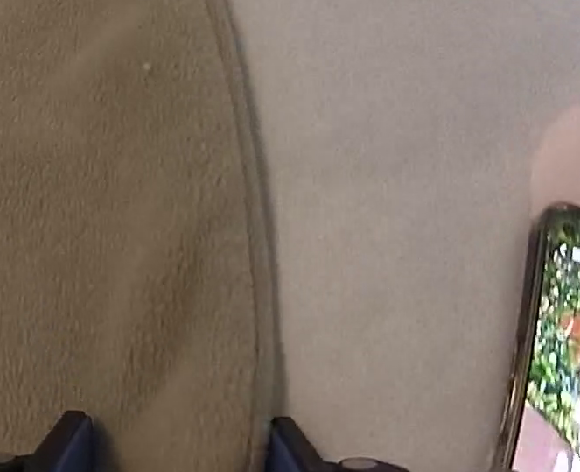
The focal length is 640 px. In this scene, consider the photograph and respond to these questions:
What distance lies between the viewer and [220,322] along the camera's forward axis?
0.496ft

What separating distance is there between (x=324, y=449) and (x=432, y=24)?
0.142 metres

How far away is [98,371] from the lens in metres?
0.158

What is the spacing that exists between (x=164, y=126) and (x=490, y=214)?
9.7 centimetres

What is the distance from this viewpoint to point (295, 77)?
8.10 inches

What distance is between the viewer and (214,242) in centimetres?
16.5

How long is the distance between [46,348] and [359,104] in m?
0.117

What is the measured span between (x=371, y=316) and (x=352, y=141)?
54 millimetres

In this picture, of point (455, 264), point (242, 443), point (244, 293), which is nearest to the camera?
point (242, 443)

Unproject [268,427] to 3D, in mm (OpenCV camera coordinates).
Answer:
(-4, 41, 138)

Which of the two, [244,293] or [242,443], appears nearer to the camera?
[242,443]

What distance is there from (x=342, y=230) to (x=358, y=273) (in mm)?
13

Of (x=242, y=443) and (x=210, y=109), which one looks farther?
(x=210, y=109)

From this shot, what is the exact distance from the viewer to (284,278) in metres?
0.181

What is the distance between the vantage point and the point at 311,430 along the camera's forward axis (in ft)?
0.544

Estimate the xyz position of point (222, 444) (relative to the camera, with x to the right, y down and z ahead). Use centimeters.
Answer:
(-1.3, 4.4, 13.3)

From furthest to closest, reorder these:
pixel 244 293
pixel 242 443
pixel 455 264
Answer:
pixel 455 264, pixel 244 293, pixel 242 443

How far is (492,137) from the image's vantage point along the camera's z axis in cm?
20.0

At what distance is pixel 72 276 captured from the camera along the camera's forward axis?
6.61 inches

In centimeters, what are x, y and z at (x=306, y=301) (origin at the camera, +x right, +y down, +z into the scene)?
(0.5, 1.8, 17.9)

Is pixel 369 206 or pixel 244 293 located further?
pixel 369 206

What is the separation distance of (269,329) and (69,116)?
0.086 meters

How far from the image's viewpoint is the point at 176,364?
0.481 ft
